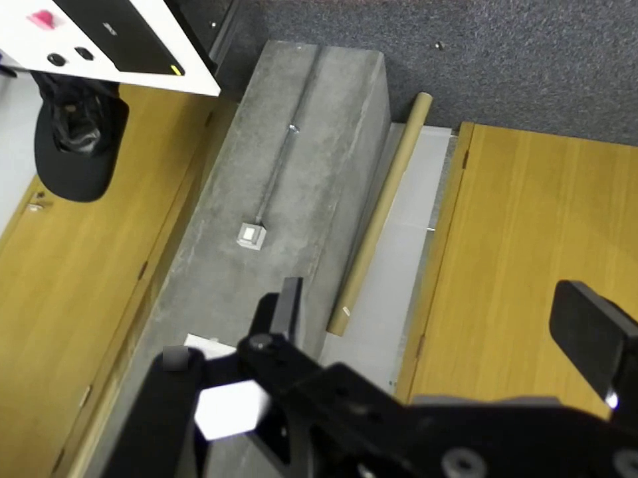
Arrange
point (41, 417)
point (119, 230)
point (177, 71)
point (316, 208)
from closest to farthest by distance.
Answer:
point (177, 71) → point (316, 208) → point (41, 417) → point (119, 230)

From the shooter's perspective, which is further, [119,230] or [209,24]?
[119,230]

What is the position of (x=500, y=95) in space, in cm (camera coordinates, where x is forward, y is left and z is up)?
(209.8, -85.0, 67.2)

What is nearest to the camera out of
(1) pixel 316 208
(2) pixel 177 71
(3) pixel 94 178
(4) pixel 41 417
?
(2) pixel 177 71

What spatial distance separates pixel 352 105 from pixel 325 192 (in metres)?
0.438

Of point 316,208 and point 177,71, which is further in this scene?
point 316,208

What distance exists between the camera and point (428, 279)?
2126mm

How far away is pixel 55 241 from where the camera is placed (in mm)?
2643

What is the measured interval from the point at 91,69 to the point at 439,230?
1581 mm

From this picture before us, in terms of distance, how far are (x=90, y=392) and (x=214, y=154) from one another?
1.405 m

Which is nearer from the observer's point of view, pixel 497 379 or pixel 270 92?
pixel 497 379

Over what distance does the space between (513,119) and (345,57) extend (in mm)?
884

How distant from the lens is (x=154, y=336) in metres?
1.815

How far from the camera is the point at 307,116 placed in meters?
2.038

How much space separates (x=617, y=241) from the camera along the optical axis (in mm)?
2007

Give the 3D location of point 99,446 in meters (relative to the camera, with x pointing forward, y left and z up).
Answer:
(1.699, 0.802, -0.761)

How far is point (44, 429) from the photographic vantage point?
2.259m

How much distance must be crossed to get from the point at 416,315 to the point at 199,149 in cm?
157.0

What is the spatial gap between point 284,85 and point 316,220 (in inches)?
28.34

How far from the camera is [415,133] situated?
7.383 feet

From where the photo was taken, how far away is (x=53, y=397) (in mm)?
2309

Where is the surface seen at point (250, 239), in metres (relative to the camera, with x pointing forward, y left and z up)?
(1.822, 0.272, -0.001)

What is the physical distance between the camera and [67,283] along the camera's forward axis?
2.526m
